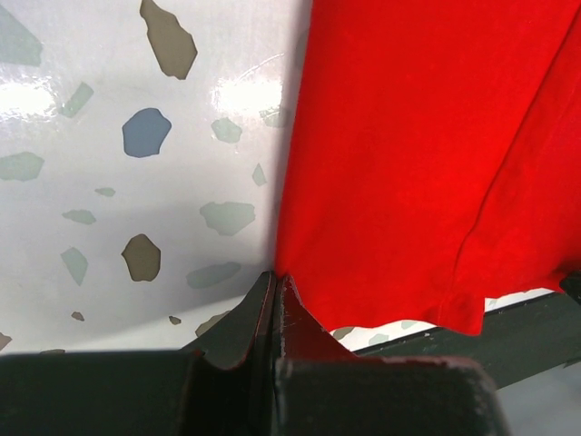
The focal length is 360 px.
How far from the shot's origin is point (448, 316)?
0.200 meters

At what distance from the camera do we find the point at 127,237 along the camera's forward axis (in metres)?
0.117

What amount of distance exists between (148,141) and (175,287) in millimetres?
58

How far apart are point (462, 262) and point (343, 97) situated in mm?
120

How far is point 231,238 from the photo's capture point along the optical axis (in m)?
0.133

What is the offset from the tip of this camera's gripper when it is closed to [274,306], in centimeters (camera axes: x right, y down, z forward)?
(0.2, 0.1, -4.4)

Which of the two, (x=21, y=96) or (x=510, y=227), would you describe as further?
(x=510, y=227)

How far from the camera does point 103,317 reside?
13.0cm

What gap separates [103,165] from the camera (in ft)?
0.336

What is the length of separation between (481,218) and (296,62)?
0.414ft

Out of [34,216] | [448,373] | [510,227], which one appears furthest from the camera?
[510,227]

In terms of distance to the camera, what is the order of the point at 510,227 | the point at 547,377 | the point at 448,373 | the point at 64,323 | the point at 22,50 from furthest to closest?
the point at 547,377
the point at 510,227
the point at 64,323
the point at 22,50
the point at 448,373

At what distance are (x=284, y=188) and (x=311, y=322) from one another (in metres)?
0.053

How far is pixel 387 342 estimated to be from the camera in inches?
8.50

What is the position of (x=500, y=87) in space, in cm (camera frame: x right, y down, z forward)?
(8.2, -5.4, 14.1)

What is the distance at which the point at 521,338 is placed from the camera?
0.284 m

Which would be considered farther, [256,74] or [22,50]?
[256,74]

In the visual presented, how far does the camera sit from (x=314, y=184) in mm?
132

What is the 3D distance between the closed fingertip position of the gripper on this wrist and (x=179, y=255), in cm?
4.1

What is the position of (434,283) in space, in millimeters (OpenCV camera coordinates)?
(74, 34, 190)

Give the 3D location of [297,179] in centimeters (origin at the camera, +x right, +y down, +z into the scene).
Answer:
(0.0, -1.5, 12.7)

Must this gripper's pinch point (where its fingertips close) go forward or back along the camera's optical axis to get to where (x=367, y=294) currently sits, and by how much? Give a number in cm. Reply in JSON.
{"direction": "forward", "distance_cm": 2.7}

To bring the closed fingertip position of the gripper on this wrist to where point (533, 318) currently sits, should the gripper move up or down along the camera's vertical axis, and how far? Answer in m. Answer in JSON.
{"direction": "down", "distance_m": 0.052}

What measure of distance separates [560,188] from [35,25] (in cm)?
23.0

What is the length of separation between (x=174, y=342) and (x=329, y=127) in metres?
0.109

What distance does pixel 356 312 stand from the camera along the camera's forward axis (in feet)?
0.587

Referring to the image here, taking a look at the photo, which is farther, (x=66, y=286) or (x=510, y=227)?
(x=510, y=227)
